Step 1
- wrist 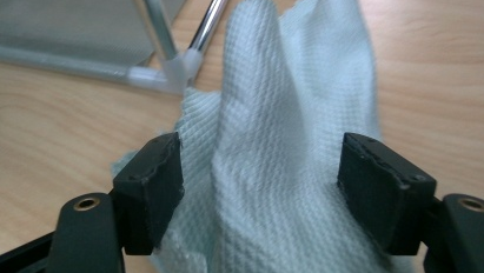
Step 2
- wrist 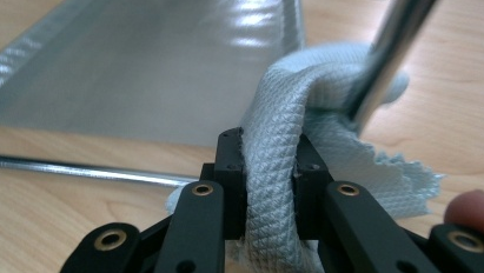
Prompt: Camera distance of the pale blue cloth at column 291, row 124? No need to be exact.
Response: 8 cm

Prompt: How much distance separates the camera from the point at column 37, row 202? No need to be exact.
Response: 14 cm

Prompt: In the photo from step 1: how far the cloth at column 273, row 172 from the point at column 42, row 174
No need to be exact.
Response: 11 cm

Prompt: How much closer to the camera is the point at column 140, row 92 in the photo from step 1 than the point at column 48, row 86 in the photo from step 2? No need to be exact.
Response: 6 cm

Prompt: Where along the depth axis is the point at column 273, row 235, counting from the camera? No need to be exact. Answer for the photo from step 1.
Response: 8 cm

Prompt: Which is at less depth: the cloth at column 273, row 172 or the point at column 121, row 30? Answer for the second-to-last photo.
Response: the cloth at column 273, row 172

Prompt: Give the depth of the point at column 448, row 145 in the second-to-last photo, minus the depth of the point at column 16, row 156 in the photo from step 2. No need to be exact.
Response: -4 cm

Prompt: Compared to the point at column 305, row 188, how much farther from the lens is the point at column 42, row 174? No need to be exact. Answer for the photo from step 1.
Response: 3 cm

